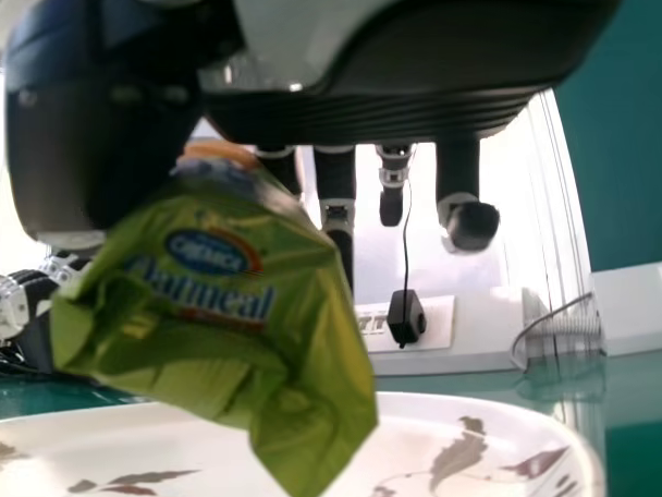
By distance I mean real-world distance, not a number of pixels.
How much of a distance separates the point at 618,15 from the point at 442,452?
2.160 ft

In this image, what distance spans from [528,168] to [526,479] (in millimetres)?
500

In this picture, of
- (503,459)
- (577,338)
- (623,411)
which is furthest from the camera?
(577,338)

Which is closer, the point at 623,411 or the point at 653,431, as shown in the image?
the point at 653,431

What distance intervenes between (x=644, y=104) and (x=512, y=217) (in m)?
0.26

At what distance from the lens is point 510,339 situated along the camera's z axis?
43.4cm

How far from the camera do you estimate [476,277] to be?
54.7cm

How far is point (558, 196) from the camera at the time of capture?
503 mm

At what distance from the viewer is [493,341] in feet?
1.45

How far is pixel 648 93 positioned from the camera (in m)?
0.44

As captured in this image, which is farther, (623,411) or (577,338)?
(577,338)

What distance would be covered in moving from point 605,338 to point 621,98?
33.8 centimetres

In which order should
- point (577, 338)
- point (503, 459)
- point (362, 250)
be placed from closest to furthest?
point (503, 459)
point (577, 338)
point (362, 250)

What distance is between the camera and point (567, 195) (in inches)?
19.53

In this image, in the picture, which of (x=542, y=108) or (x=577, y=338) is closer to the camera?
(x=577, y=338)

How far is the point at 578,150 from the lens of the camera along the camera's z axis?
0.49 metres

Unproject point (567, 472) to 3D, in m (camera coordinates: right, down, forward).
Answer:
(0.068, 0.066, 0.097)

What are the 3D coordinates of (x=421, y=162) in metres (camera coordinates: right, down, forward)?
(0.139, -0.132, 0.611)

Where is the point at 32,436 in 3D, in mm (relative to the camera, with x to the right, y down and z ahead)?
(-171, 105, 182)

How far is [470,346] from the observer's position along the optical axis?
45.0 cm

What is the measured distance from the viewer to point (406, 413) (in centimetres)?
23.7

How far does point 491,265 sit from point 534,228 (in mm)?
78

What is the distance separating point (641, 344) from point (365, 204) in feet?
1.44
